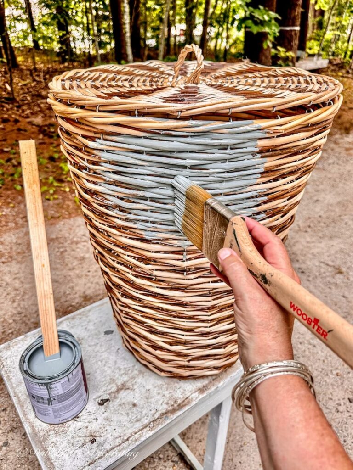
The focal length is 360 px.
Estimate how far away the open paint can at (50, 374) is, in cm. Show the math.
Endpoints: (40, 335), (68, 420)
True span ≈ 22.0 cm
Span in pixels = √((68 - 40)² + (420 - 335)²) = 89 px
Distance = focal length × true span / span in pixels = 360 × 22.0 / 89 = 89.0 cm
